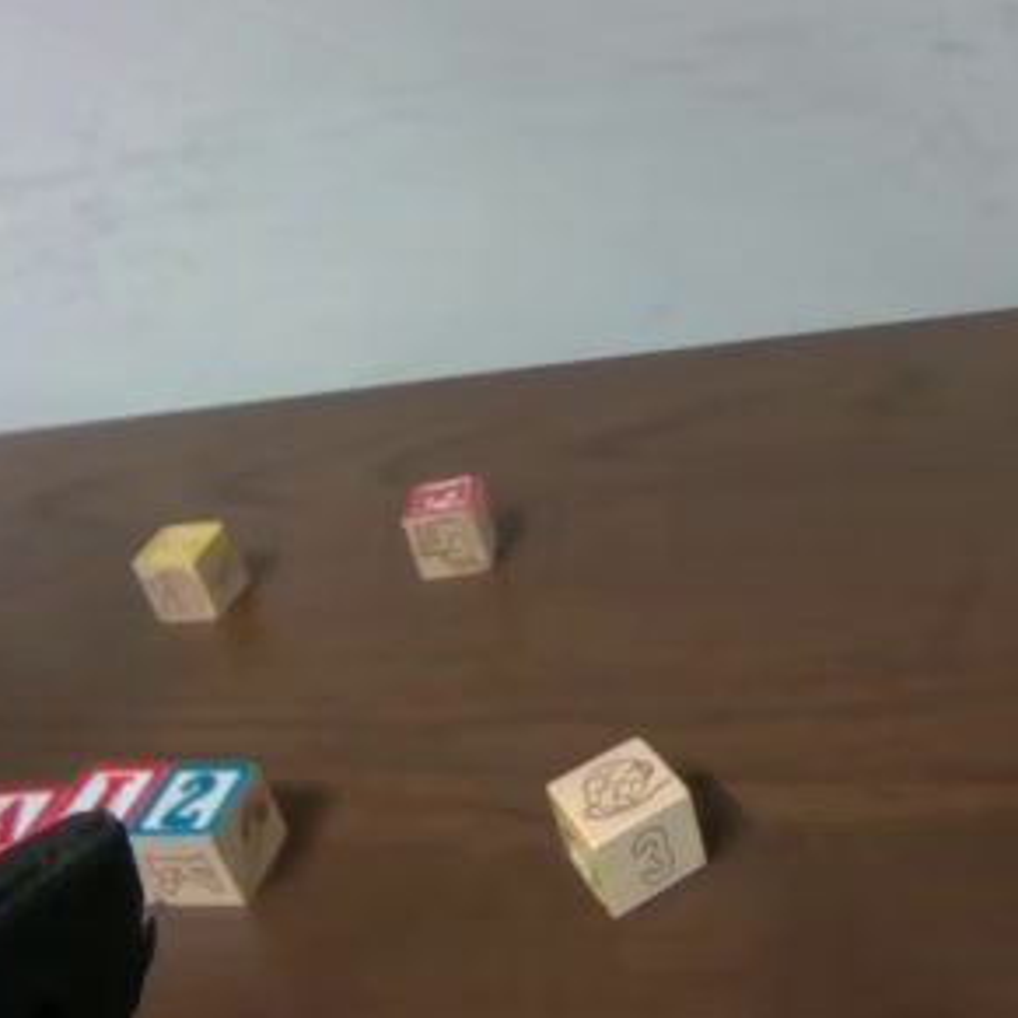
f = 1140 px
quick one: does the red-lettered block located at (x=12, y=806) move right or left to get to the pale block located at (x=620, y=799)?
Right
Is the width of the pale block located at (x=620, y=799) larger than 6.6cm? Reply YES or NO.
NO
